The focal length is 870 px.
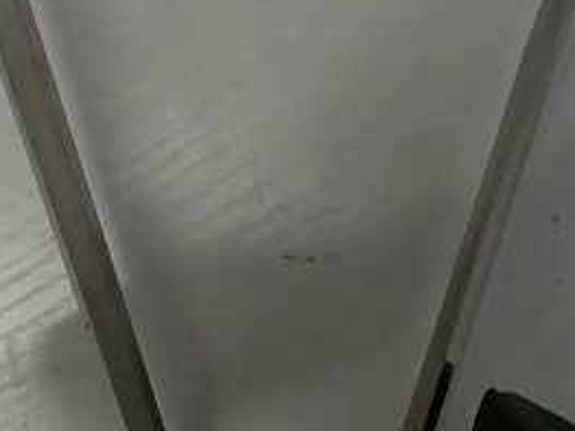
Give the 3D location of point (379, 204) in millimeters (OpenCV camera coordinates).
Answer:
(17, -2, 164)

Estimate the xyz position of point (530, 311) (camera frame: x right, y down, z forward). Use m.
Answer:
(0.045, 0.018, 0.163)

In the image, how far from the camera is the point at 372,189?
6.46 inches

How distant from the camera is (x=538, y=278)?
6.42 inches

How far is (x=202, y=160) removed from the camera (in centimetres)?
16.5

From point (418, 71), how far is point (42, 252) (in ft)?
0.261

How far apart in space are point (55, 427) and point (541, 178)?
0.105 metres

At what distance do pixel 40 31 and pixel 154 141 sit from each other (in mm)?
31

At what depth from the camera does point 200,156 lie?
0.165m

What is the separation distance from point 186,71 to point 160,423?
0.226 feet

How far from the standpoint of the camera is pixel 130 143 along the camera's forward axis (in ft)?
0.544

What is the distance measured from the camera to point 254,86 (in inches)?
6.47

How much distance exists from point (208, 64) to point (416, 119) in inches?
1.57

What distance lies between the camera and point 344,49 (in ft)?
0.535

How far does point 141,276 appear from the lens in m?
0.167

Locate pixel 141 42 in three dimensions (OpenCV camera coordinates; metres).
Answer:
(-0.028, -0.033, 0.165)

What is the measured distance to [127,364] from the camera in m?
0.168

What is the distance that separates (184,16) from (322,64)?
0.027 m
